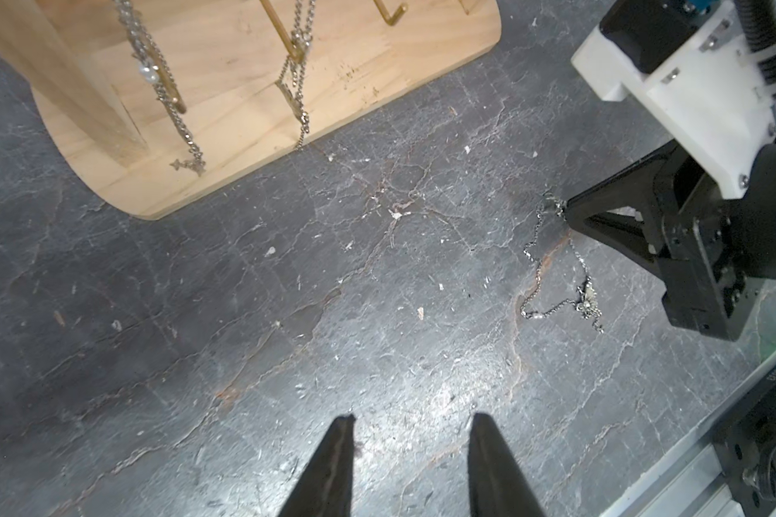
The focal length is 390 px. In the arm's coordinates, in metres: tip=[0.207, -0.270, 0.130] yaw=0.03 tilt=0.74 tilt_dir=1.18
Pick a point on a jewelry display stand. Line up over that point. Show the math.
Jewelry display stand: at (35, 7)
Where the gripper would land: (328, 370)
Error right in the image ≈ -0.094 m
Error up in the image ≈ 0.099 m
Image right, in the arm's axes = (cos(yaw), sin(yaw)) = (cos(0.03), sin(0.03)) = (1.000, 0.030)
Image up, in the arm's axes = (-sin(yaw), cos(yaw)) = (-0.030, 1.000)
Move = error right × image right + error up × image up = -0.094 × (1.000, 0.030) + 0.099 × (-0.030, 1.000) = (-0.097, 0.096) m
New position = tip + move = (0.207, -0.270) + (-0.097, 0.096) = (0.110, -0.174) m
Distance to move = √((-0.097)² + 0.096²) = 0.136 m
Already lined up (within 0.02 m)? 0.136 ≥ 0.02, so no
